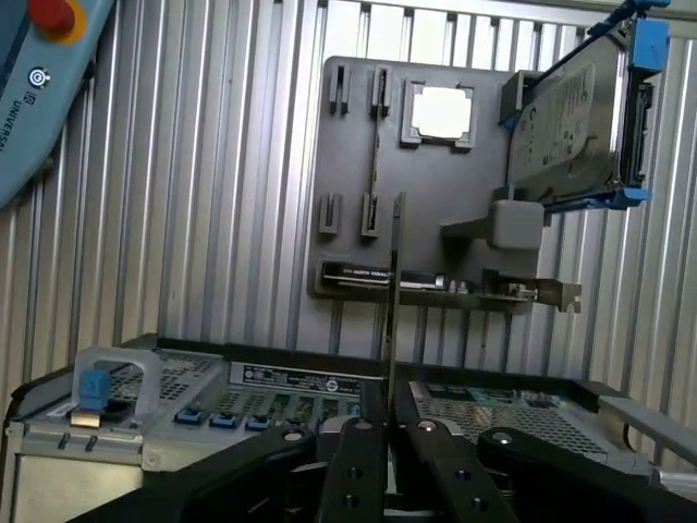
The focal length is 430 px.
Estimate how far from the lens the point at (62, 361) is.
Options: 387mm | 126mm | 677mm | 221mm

387mm

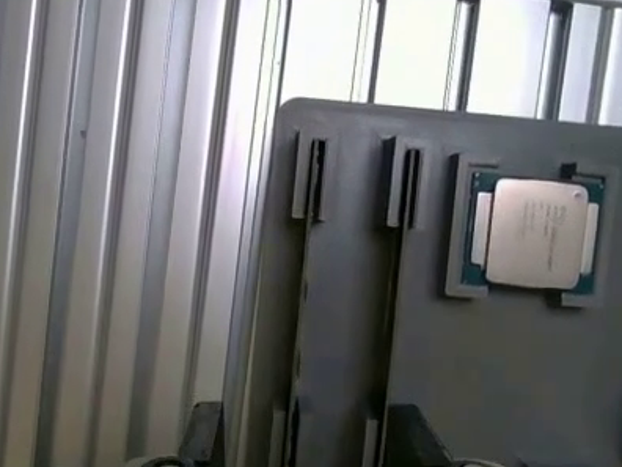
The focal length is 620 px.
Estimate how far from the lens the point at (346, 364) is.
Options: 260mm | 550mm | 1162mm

260mm

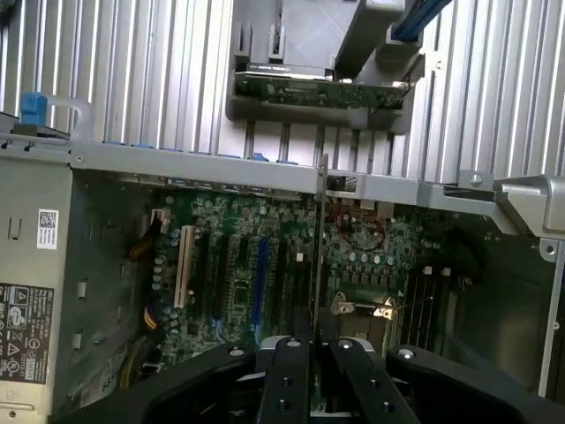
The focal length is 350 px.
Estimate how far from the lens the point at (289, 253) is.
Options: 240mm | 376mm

376mm

